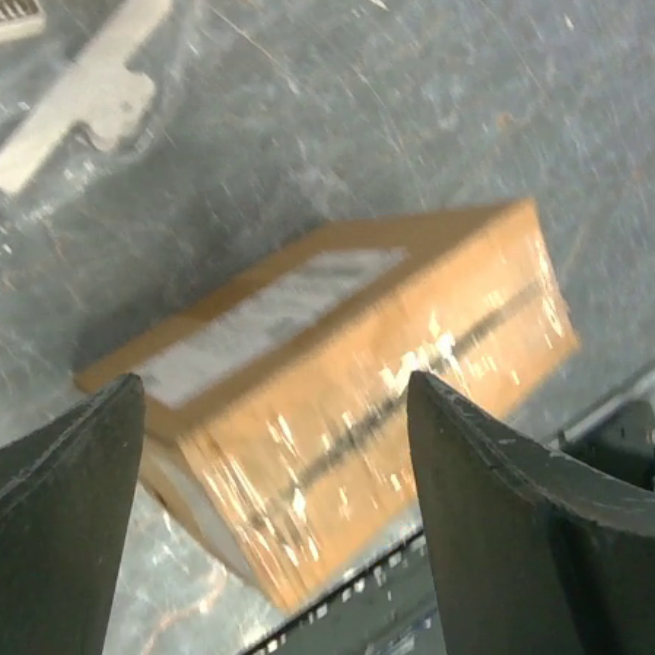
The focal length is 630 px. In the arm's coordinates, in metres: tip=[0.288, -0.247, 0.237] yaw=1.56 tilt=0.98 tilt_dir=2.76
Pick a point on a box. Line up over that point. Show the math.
Box: pixel (397, 296)
Spot straight below the gripper: (82, 343)
Gap right in the picture ≈ 0.090 m
Gap up in the picture ≈ 0.022 m
Picture right, in the arm's axes = (cos(yaw), sin(yaw)) = (cos(1.56), sin(1.56)) = (0.011, 1.000)
Picture up, in the arm's axes = (-sin(yaw), cos(yaw)) = (-1.000, 0.011)
Move = gap right × picture right + gap up × picture up = 0.090 × (0.011, 1.000) + 0.022 × (-1.000, 0.011) = (-0.021, 0.090) m
Target = tip + move = (0.288, -0.247) + (-0.021, 0.090) = (0.267, -0.157) m
Length of the move = √((-0.021)² + 0.090²) = 0.092 m
Lined up before the move (within 0.02 m)? 0.092 ≥ 0.02, so no
